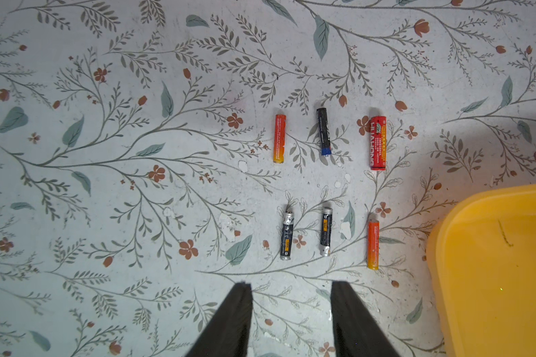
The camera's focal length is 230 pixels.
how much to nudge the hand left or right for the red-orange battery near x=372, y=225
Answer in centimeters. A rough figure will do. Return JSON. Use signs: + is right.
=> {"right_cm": 7}
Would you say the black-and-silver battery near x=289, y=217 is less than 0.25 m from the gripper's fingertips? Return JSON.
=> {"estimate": true}
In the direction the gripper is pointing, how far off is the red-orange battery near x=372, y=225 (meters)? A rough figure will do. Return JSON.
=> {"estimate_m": 0.11}
